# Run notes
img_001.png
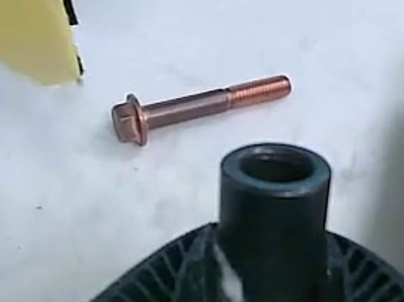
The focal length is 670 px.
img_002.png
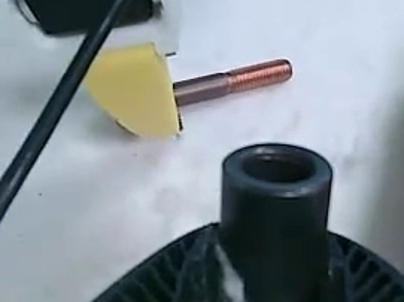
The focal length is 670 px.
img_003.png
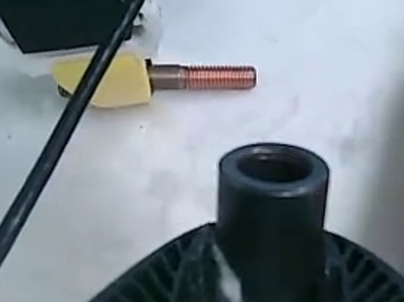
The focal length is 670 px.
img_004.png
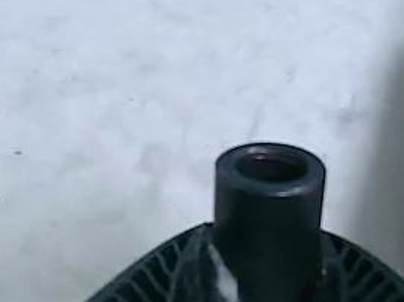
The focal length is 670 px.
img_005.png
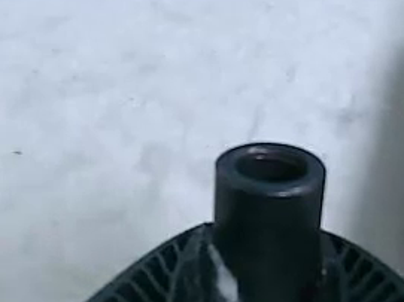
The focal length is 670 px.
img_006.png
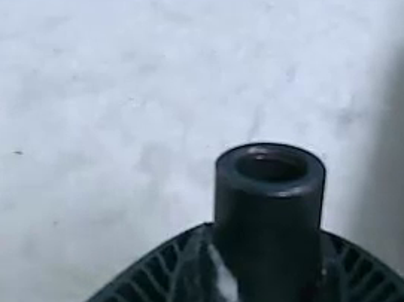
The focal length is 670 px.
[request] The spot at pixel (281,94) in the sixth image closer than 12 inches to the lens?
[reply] Yes.
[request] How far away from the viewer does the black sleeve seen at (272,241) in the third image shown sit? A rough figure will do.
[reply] About 5 inches.
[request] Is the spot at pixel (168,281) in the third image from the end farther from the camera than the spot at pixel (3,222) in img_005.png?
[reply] No.
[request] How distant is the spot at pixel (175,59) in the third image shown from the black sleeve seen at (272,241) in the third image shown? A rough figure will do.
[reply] About 7 inches.
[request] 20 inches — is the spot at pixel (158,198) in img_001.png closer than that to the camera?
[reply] Yes.
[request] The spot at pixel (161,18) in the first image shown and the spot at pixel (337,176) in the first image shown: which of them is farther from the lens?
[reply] The spot at pixel (161,18) in the first image shown.
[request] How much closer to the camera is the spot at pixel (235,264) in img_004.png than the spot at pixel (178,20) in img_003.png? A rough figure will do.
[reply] 7 inches.
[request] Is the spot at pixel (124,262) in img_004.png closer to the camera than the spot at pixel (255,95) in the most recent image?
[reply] Yes.
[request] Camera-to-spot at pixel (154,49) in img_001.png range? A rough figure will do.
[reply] About 12 inches.
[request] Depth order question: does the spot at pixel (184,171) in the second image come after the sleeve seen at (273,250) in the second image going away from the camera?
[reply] Yes.
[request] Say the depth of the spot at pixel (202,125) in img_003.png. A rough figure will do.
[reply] About 10 inches.
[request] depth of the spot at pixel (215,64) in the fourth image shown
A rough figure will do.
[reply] About 10 inches.
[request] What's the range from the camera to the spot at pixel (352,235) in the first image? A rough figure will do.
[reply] About 9 inches.
